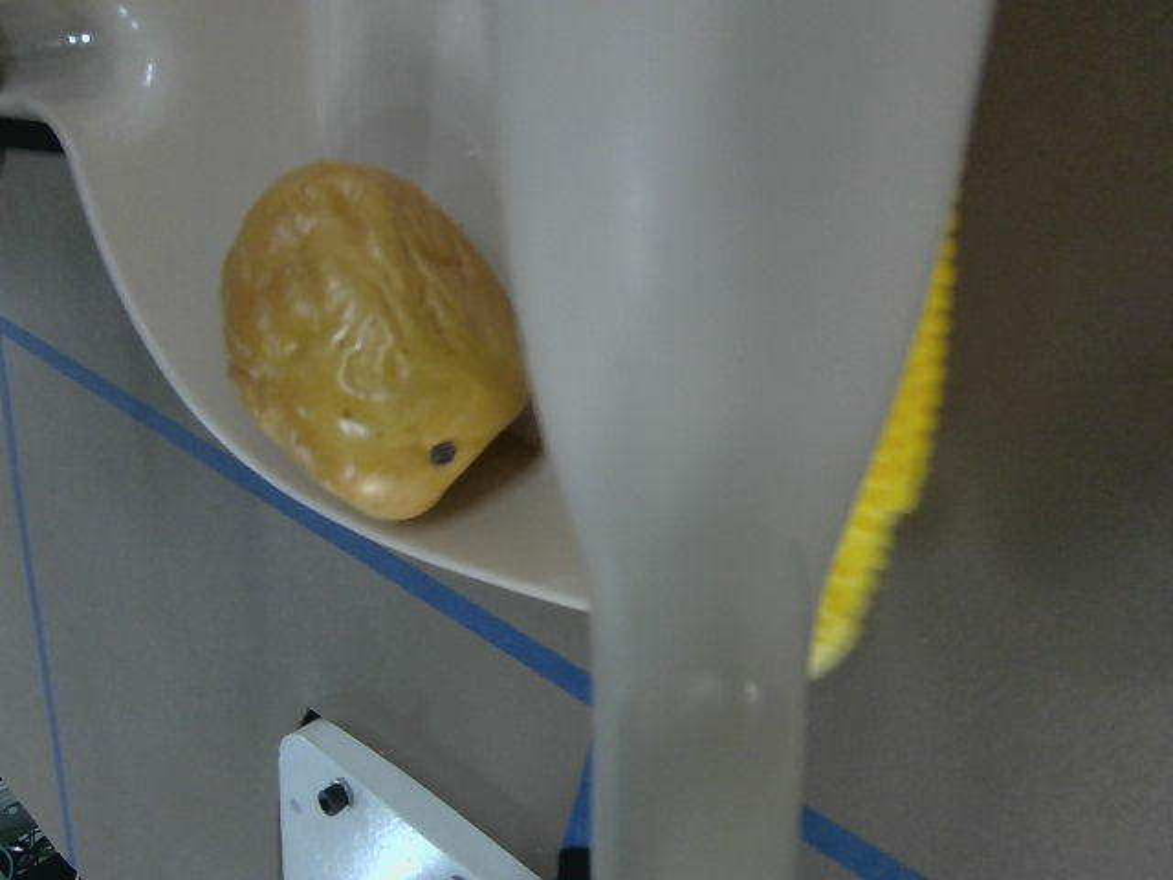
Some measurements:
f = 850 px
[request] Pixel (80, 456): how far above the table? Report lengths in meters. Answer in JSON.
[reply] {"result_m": 0.00}
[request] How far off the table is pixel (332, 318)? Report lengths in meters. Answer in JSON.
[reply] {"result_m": 0.05}
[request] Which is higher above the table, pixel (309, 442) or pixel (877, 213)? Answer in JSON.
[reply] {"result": "pixel (309, 442)"}
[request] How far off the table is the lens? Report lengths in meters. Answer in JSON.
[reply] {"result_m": 0.16}
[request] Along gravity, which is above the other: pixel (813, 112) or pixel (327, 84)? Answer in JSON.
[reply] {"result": "pixel (813, 112)"}
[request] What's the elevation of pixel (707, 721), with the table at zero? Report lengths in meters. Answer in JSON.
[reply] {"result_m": 0.07}
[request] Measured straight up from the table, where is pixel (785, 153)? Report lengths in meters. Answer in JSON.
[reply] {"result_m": 0.04}
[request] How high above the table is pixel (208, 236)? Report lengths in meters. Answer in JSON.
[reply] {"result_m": 0.04}
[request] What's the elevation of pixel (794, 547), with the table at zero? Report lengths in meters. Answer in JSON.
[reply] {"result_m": 0.05}
